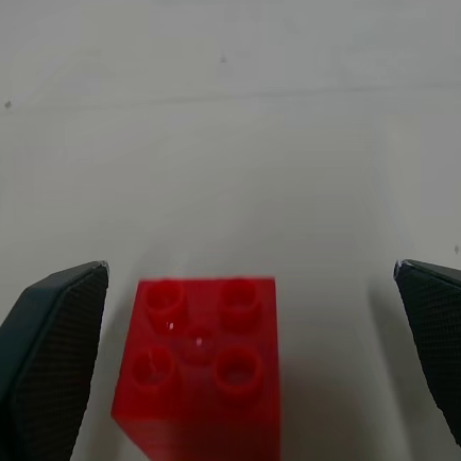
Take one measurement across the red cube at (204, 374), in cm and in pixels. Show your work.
Actual size: about 2.9 cm
Opposite edges: (119, 374), (278, 374)
Size in pixels = 278 - 119 = 159 px
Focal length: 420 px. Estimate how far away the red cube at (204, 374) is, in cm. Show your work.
Distance from the camera = focal length * actual size / size in pixels = 420 * 2.9 / 159 = 7.7 cm
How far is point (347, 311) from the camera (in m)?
0.11
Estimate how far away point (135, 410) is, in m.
0.07
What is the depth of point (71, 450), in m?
0.07
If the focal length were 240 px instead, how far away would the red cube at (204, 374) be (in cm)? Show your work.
Distance from the camera = focal length * actual size / size in pixels = 240 * 2.9 / 159 = 4.4 cm
